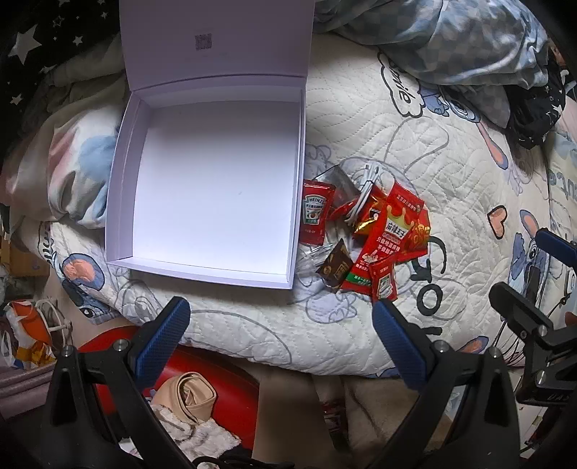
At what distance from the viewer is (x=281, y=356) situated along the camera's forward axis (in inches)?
9.93

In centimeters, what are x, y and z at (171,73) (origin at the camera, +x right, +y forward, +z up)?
(-13.8, 18.7, 19.9)

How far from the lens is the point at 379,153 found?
0.882 feet

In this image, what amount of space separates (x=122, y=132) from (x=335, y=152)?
0.278 m

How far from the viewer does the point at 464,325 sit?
0.258 m

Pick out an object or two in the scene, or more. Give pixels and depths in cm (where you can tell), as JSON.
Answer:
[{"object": "large red snack packet", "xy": [388, 235], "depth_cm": 25.2}, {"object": "open white box", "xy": [213, 188], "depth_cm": 26.1}, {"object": "red stool", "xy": [202, 364]}, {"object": "Heinz ketchup packet", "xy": [315, 213], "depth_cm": 24.4}]

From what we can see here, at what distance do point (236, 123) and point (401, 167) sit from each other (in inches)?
9.10

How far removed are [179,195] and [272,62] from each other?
195mm

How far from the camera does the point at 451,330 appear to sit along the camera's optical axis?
0.259m

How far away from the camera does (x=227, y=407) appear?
398 millimetres

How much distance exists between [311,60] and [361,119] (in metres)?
0.134

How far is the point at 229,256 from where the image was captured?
25.9cm

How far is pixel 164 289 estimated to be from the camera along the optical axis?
0.251 m

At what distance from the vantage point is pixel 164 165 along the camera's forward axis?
0.837 feet

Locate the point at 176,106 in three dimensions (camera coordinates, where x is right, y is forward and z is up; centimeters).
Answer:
(-15.5, 25.0, 18.6)
